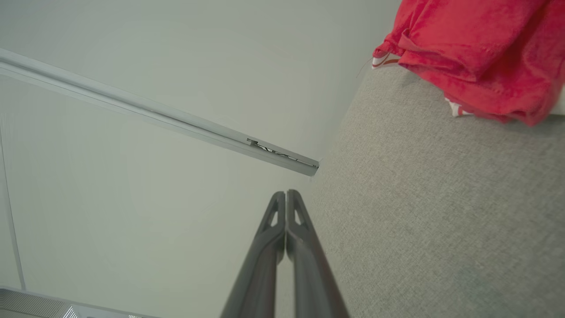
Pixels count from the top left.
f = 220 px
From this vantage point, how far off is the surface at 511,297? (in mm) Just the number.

103

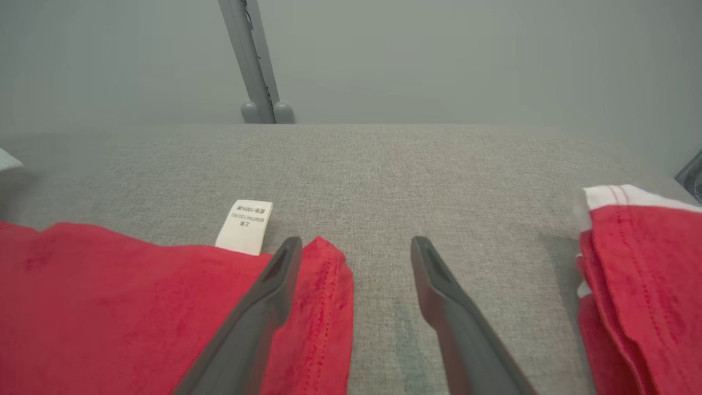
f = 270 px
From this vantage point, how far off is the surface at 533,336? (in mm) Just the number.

124

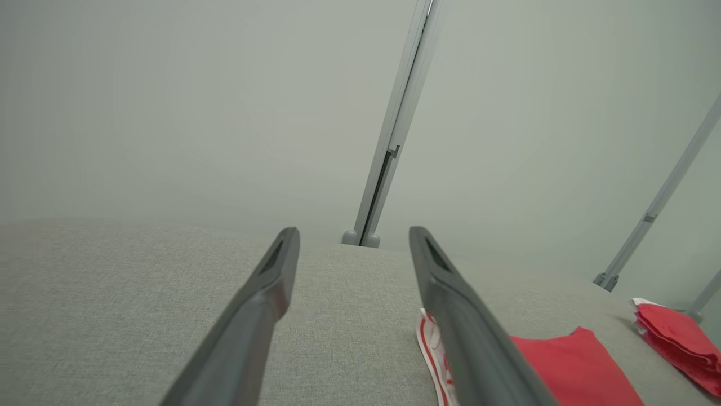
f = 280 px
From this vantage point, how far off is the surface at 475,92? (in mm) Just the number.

679

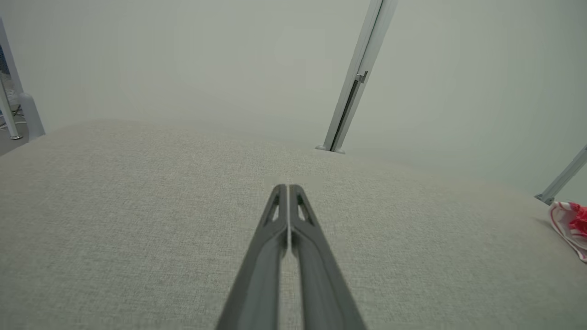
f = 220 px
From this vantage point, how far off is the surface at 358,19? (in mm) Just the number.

585

